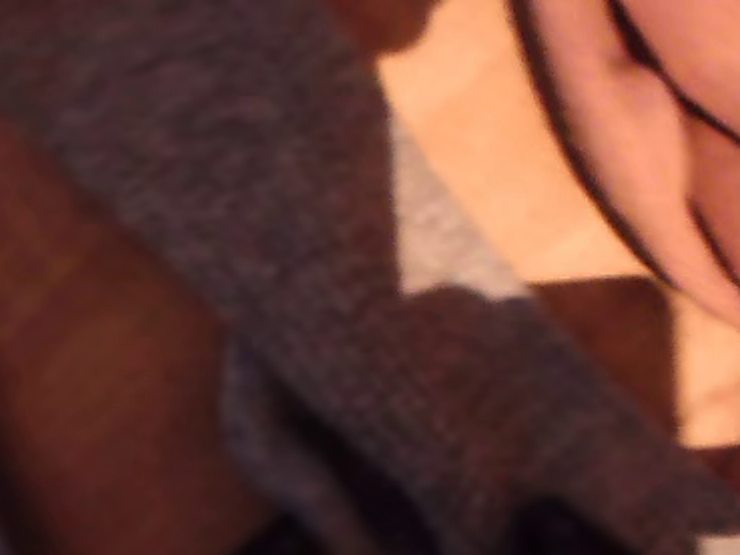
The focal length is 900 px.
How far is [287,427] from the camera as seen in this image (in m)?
0.117

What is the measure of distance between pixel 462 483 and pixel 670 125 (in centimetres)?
5.3

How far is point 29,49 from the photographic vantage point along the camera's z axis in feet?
0.371

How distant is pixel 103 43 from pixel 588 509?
8.7 cm

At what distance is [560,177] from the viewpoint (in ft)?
0.437

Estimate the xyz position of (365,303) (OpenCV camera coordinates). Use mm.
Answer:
(-1, 3, 116)

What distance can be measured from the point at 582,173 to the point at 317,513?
0.204 ft

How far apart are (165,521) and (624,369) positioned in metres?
0.071

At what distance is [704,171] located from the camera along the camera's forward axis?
4.55 inches

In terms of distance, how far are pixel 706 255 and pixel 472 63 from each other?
0.142ft

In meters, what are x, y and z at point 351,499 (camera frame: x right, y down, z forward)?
(-0.002, 0.029, 0.117)

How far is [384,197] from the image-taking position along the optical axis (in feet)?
0.388

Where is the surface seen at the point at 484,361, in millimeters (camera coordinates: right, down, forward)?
(15, 11, 120)

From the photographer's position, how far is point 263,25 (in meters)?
0.116

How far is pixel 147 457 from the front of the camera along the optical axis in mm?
130

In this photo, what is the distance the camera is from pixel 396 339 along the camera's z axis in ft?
0.381

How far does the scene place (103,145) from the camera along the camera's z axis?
0.374ft

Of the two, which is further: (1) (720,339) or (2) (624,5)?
(1) (720,339)
